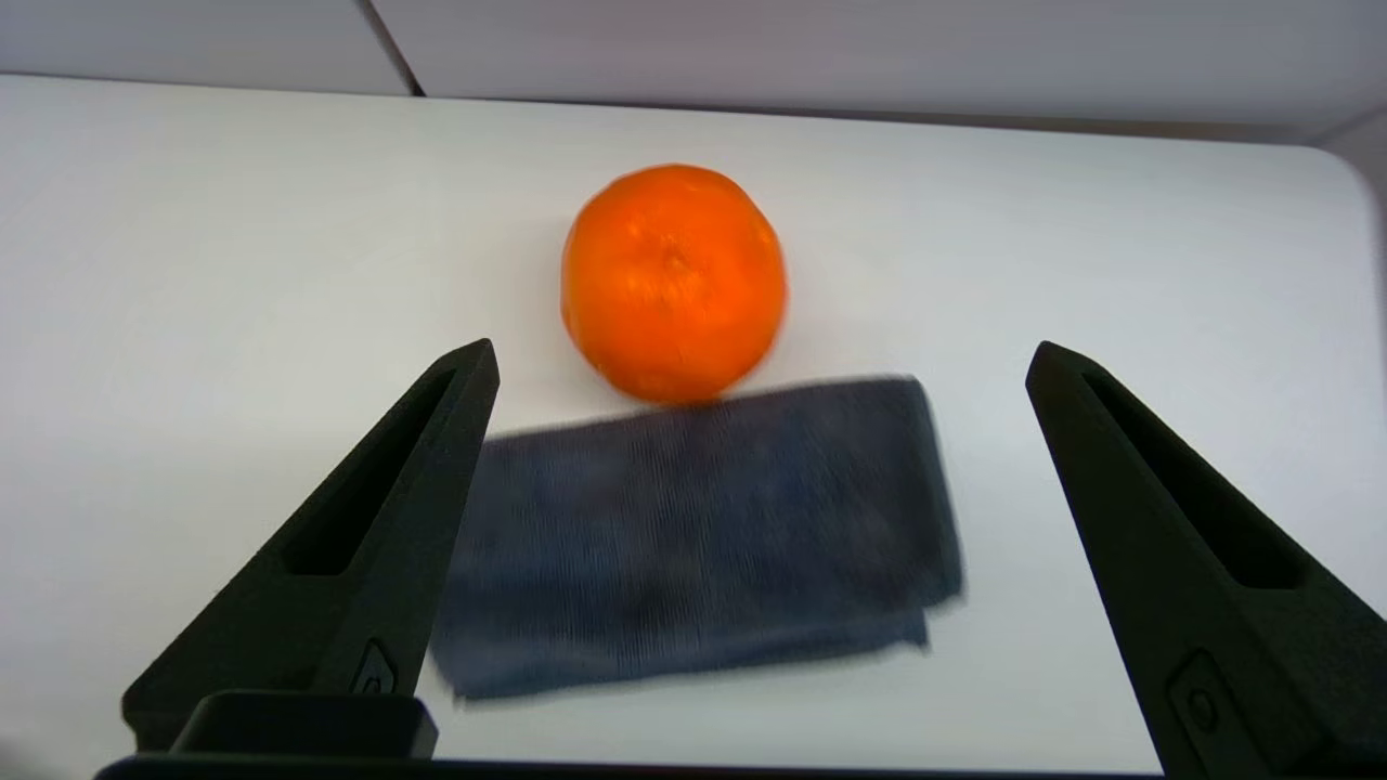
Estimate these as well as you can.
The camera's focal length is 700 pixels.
Operator: I need the width of the orange.
Robot: About 2.9 in.
